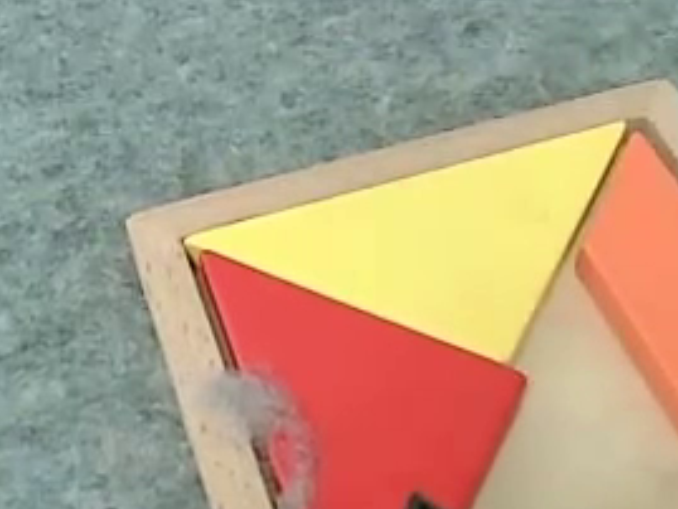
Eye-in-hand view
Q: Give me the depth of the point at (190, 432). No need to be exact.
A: 8in
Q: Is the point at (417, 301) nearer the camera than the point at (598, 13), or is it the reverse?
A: the point at (417, 301)
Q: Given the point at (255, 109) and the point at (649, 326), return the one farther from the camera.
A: the point at (255, 109)
